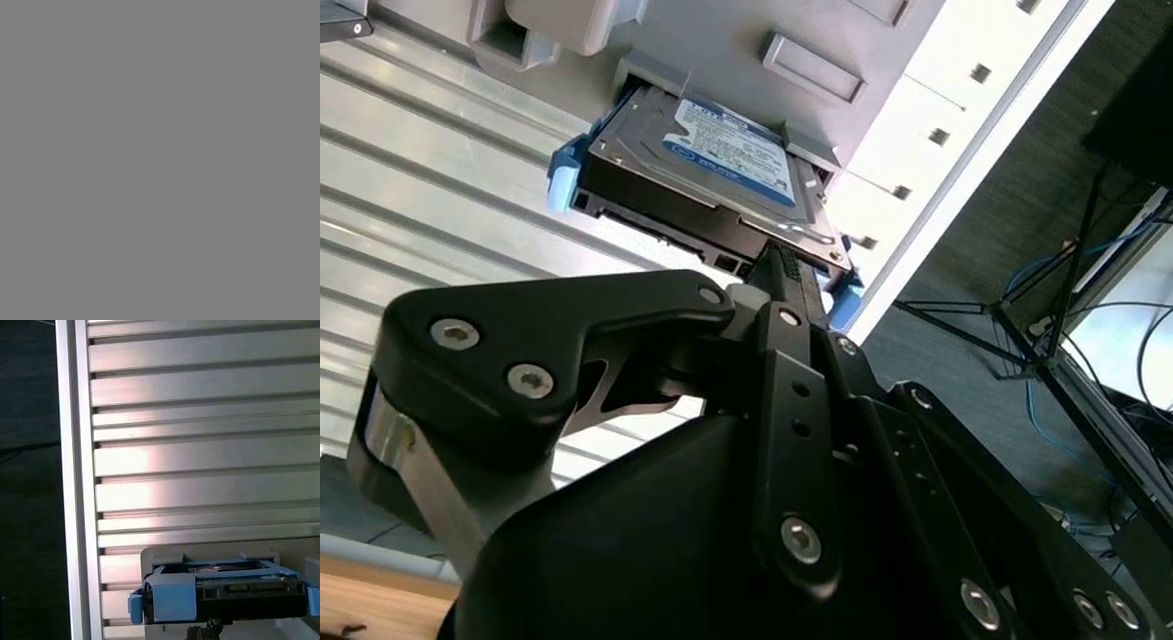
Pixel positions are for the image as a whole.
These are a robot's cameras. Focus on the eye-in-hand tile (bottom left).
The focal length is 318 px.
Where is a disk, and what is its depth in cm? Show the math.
Position in the image: (224, 593)
Opposite edges: (130, 594), (318, 586)
Apparent size = √((318 − 130)² + (594 − 586)²) = 188 px
Actual size ≈ 11.4 cm
Distance = focal length × actual size / apparent size = 318 × 11.4 / 188 = 19.3 cm
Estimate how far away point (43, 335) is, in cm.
123.3
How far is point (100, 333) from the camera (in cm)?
35.9
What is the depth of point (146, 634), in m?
0.34
